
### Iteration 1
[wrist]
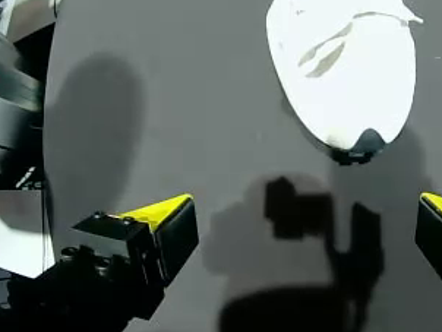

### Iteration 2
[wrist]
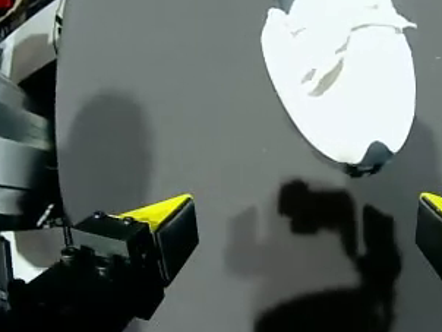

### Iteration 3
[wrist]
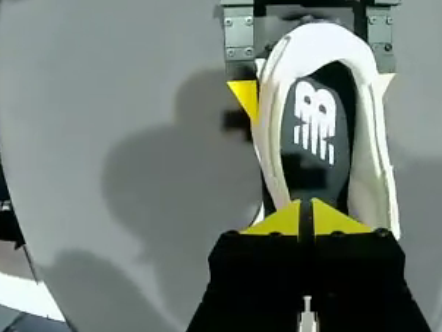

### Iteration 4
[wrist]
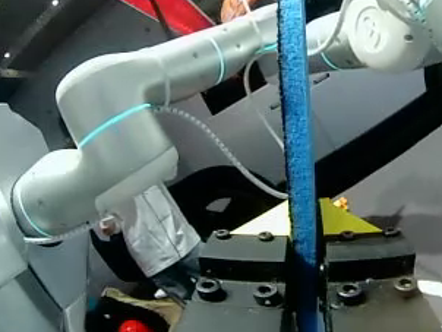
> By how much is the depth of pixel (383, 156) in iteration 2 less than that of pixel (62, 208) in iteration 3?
136 mm
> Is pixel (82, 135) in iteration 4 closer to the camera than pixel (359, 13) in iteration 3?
no
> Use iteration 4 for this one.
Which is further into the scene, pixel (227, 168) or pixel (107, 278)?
pixel (107, 278)
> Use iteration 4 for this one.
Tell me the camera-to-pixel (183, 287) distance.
1593 mm
